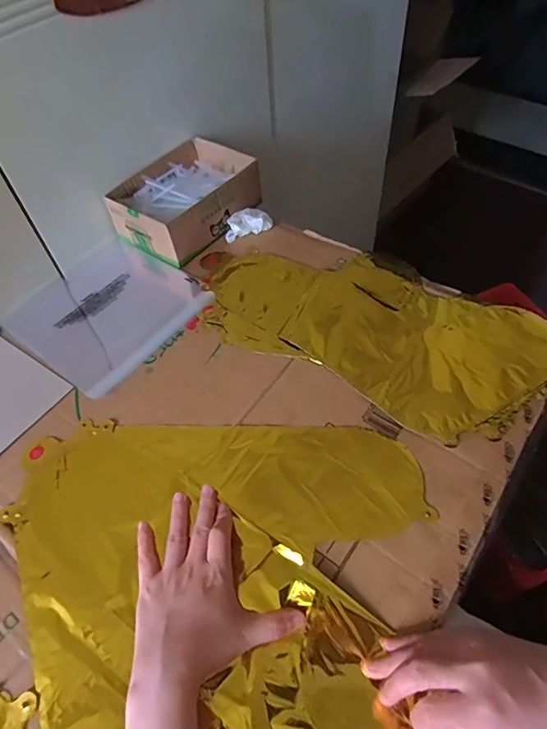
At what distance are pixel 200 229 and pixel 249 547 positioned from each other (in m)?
0.413

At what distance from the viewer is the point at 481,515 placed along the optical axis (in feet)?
1.388

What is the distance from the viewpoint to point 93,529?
42.6cm

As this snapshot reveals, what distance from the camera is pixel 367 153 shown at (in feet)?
5.017

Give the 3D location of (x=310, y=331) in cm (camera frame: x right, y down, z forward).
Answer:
(4.2, -3.7, 52.5)

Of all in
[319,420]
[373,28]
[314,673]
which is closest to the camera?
[314,673]

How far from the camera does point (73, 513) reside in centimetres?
43.6

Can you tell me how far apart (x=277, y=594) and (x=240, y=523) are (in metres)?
0.068

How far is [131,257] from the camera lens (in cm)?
71.1

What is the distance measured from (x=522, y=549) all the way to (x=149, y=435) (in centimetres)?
52.1

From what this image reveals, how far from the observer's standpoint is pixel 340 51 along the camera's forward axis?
1.367 metres

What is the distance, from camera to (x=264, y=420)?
48.7 centimetres

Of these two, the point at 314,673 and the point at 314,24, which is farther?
the point at 314,24

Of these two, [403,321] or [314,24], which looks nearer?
[403,321]

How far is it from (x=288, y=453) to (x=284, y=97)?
139.6 centimetres

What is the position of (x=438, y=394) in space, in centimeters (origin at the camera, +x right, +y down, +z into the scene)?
(17.3, 3.1, 49.0)

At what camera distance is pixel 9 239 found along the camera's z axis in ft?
2.111

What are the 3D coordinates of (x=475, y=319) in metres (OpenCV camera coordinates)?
(0.237, -0.053, 0.550)

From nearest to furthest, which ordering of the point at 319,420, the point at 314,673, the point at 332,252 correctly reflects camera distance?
the point at 314,673 → the point at 319,420 → the point at 332,252

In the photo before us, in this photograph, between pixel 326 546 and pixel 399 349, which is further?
pixel 399 349

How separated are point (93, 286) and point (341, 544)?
1.659 ft

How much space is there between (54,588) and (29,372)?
31.3 centimetres

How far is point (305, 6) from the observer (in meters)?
1.292
